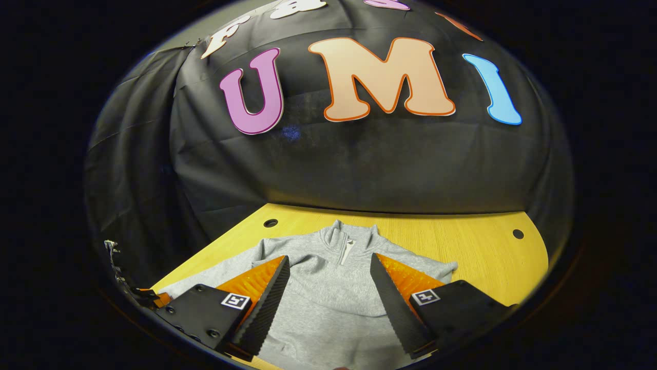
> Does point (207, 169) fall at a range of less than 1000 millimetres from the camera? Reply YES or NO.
YES.
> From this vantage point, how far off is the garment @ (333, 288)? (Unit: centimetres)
25.8 centimetres.
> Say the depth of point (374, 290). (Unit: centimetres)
23.8 centimetres.
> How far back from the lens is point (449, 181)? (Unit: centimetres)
36.9 centimetres.
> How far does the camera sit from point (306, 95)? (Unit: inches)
15.4 inches.
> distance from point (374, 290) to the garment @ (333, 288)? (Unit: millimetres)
76 millimetres.
